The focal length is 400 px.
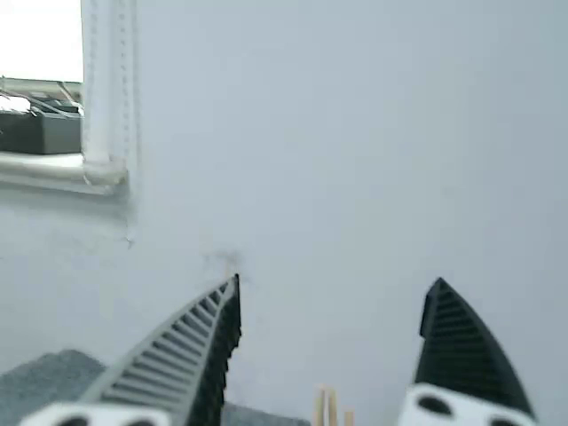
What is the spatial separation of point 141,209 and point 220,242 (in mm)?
106

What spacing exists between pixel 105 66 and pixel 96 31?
0.04m

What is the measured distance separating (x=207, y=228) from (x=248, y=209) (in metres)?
0.06

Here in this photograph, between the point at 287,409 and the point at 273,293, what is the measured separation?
0.521ft

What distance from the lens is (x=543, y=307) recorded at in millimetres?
391

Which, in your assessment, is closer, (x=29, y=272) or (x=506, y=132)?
(x=506, y=132)

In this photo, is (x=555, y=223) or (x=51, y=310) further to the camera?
(x=51, y=310)

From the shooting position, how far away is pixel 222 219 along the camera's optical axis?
457 mm

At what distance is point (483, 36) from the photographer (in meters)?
0.34

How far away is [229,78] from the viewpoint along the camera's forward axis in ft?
1.35

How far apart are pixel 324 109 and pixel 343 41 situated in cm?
6.2

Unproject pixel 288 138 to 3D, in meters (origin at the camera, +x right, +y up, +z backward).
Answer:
(0.012, 0.075, -0.409)

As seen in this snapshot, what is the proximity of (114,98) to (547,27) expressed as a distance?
1.366 feet

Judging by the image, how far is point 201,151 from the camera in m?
0.44

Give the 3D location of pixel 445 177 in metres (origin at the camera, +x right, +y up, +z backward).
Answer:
(0.158, 0.033, -0.378)

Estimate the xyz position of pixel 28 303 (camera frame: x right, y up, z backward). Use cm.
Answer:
(-35.4, -13.1, -57.8)

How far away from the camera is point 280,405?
1.661 feet

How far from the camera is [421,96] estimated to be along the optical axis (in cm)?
36.4

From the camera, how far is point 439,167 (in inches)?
14.83

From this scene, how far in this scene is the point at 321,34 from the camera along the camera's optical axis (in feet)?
1.22

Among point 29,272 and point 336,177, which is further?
point 29,272
